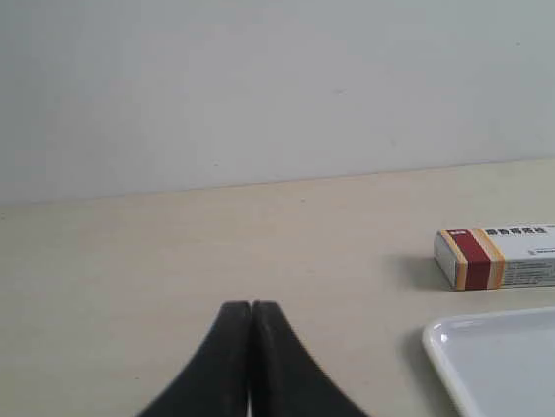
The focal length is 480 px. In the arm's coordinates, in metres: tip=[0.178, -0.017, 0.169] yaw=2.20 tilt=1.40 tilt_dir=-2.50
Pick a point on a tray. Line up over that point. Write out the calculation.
Tray: at (448, 353)
Going straight down, the gripper lands: below the picture
Gap right in the picture ≈ 0.132 m
Gap up in the picture ≈ 0.176 m
Picture right, in the arm's axes = (cos(yaw), sin(yaw)) = (cos(2.20), sin(2.20)) = (-0.589, 0.808)
Picture up, in the arm's axes = (-sin(yaw), cos(yaw)) = (-0.808, -0.589)
Move = gap right × picture right + gap up × picture up = 0.132 × (-0.589, 0.808) + 0.176 × (-0.808, -0.589) = (-0.220, 0.003) m
Target = tip + move = (0.178, -0.017) + (-0.220, 0.003) = (-0.042, -0.014) m
Length of the move = √((-0.220)² + 0.003²) = 0.220 m
Lined up before moving (within 0.02 m)? 0.220 ≥ 0.02, so no
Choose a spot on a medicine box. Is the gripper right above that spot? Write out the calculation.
Medicine box: at (505, 257)
Going straight down, the gripper lands: below the picture
Gap right in the picture ≈ 0.207 m
Gap up in the picture ≈ 0.261 m
Picture right, in the arm's axes = (cos(yaw), sin(yaw)) = (cos(2.20), sin(2.20)) = (-0.589, 0.808)
Picture up, in the arm's axes = (-sin(yaw), cos(yaw)) = (-0.808, -0.589)
Move = gap right × picture right + gap up × picture up = 0.207 × (-0.589, 0.808) + 0.261 × (-0.808, -0.589) = (-0.333, 0.014) m
Target = tip + move = (0.178, -0.017) + (-0.333, 0.014) = (-0.155, -0.003) m
Length of the move = √((-0.333)² + 0.014²) = 0.333 m
Lined up (within 0.02 m)? 0.333 ≥ 0.02, so no
